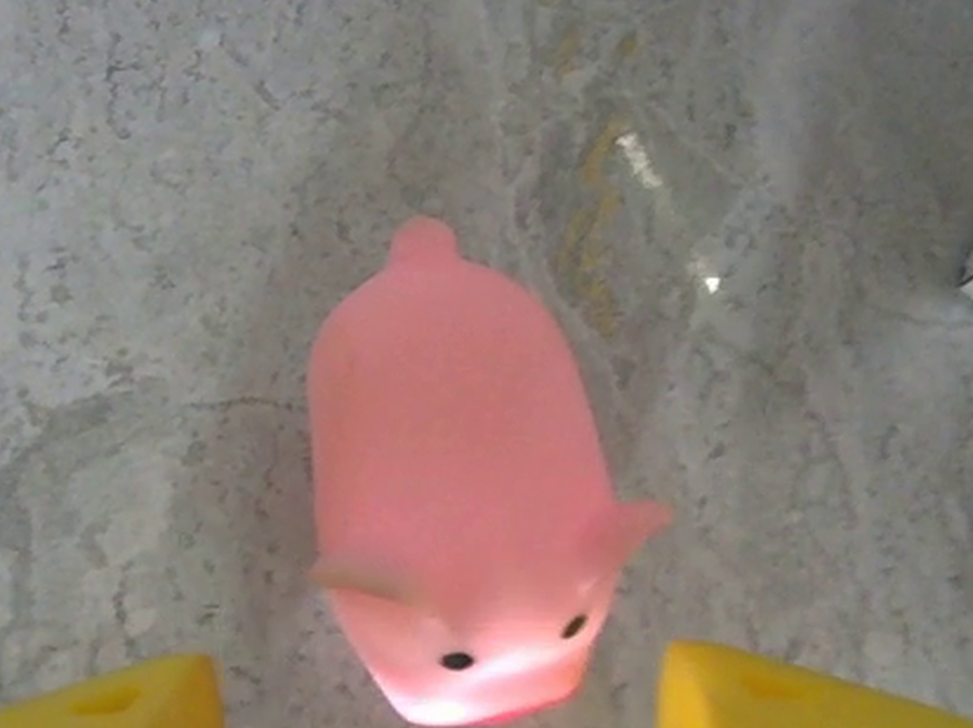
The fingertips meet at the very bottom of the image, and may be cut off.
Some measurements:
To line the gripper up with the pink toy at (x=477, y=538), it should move 0.3cm right and 2.4cm up.
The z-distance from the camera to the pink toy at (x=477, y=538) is 7.7cm.
